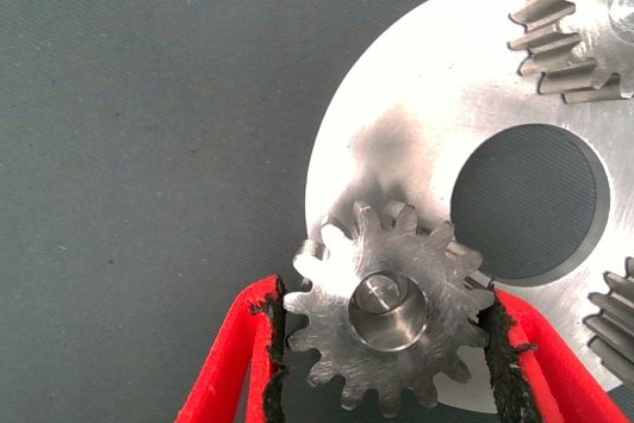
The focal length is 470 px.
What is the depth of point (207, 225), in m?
0.146
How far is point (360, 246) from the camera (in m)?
0.088
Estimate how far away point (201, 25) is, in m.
0.137
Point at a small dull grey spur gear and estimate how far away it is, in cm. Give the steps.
Position in the image: (391, 305)
Edges: (372, 389), (406, 205)
Apparent size = √((406 - 372)² + (389 - 205)²) = 187 px
Physical size ≈ 3.6 cm
Depth = focal length × physical size / apparent size = 470 × 3.6 / 187 = 9.0 cm
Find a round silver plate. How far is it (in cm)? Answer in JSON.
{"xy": [435, 86], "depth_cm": 13.7}
